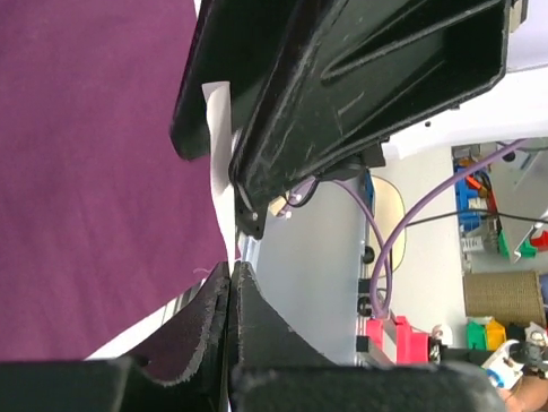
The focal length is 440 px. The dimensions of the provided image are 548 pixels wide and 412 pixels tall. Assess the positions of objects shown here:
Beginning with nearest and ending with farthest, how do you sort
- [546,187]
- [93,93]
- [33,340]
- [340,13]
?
[340,13] → [33,340] → [93,93] → [546,187]

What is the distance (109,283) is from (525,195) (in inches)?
29.55

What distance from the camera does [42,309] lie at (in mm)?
241

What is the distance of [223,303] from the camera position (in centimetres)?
11.7

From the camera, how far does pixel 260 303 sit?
0.339 ft

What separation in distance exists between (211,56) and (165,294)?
24.8cm

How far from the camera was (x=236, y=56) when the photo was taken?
136 mm

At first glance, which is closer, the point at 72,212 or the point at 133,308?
the point at 72,212

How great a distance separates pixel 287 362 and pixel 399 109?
0.080 meters

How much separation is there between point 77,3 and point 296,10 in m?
0.242

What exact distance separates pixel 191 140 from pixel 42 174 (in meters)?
0.152

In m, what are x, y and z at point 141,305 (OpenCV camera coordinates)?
(-0.095, 0.071, 0.316)

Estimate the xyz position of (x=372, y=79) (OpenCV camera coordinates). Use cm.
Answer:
(2.6, -3.3, 11.6)

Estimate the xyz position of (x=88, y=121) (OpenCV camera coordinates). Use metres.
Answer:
(-0.122, -0.055, 0.283)

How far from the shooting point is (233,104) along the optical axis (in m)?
0.143

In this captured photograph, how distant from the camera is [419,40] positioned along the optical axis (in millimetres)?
119

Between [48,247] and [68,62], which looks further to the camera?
[68,62]

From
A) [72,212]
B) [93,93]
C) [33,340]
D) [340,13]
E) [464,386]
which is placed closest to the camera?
[464,386]

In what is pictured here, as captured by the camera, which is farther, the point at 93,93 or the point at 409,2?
the point at 93,93

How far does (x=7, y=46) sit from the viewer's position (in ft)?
0.762

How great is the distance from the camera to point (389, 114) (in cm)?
12.3

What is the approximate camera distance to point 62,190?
0.260 meters

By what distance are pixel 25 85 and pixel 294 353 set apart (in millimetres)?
237
